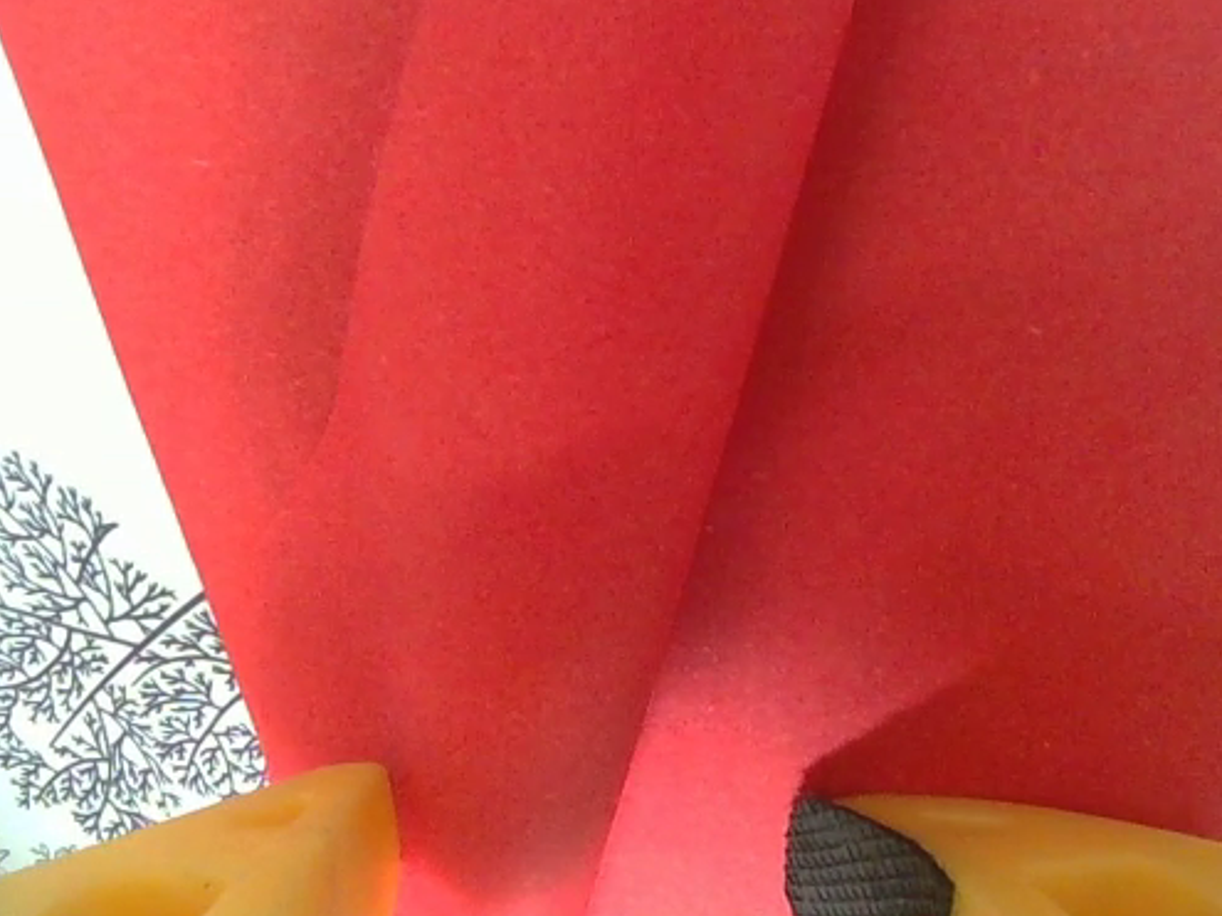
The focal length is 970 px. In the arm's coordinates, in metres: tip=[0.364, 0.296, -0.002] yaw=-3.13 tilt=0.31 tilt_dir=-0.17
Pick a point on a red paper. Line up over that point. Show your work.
Red paper: at (457, 297)
Where the gripper would land: (634, 801)
Error right in the image: about -0.008 m
Error up in the image: about 0.051 m
Image right, in the arm's axes = (cos(yaw), sin(yaw)) = (cos(-3.13), sin(-3.13)) = (-1.000, -0.012)
Image up, in the arm's axes = (-sin(yaw), cos(yaw)) = (0.012, -1.000)
Move = error right * image right + error up * image up = -0.008 * (-1.000, -0.012) + 0.051 * (0.012, -1.000) = (0.009, -0.051) m
Target = tip + move = (0.364, 0.296) + (0.009, -0.051) = (0.373, 0.245) m
Length of the move = sqrt(0.009^2 + (-0.051)^2) = 0.052 m
Lined up before the move (within 0.02 m)? 0.052 >= 0.02, so no
